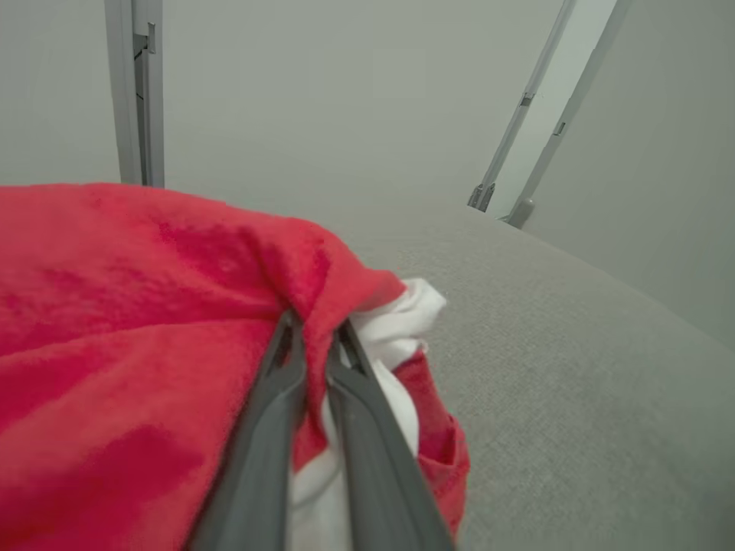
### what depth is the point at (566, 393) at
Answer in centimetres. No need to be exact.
28 cm.

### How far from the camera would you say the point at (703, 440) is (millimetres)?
Estimated at 286 mm.

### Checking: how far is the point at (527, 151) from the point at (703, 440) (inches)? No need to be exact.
Around 40 in.

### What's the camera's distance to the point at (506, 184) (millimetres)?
Close to 1195 mm.

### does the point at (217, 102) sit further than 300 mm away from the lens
Yes.

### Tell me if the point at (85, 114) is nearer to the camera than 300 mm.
No.

